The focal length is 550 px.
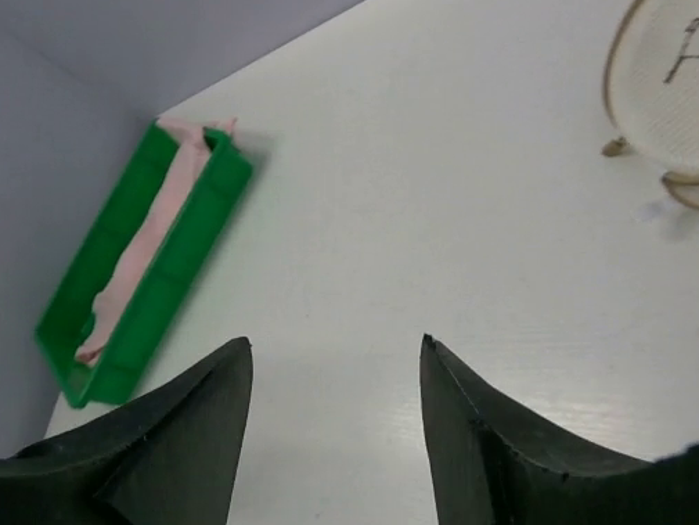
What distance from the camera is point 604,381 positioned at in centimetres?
32.1

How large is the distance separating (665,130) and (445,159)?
18.9cm

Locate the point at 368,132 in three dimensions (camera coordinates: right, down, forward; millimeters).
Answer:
(20, -134, 567)

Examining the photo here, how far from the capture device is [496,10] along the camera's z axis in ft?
1.690

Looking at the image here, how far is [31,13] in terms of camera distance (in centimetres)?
82.3

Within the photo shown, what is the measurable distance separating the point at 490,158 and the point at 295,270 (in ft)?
0.728

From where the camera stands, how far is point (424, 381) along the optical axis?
0.462ft

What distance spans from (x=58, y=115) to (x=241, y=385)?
944 mm

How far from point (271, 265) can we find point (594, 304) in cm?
34.0

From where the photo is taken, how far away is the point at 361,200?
1.740 feet

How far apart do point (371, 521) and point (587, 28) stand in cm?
41.5

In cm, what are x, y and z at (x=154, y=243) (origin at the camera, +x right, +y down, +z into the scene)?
(-26.5, -2.6, 74.1)

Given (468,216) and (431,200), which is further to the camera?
(431,200)

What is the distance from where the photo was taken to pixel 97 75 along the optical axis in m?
0.929

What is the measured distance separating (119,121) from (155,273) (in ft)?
1.605

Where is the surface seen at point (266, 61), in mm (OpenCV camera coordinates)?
(-119, -286, 787)

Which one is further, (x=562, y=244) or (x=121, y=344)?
(x=121, y=344)

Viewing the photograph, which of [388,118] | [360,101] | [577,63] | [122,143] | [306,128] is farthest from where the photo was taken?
[122,143]

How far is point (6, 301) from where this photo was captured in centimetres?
80.9

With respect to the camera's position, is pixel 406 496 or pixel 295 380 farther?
pixel 295 380

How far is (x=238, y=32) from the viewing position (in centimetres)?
78.2

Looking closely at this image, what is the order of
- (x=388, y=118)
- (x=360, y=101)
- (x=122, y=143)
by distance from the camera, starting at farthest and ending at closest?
(x=122, y=143)
(x=360, y=101)
(x=388, y=118)

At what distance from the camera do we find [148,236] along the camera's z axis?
0.759m
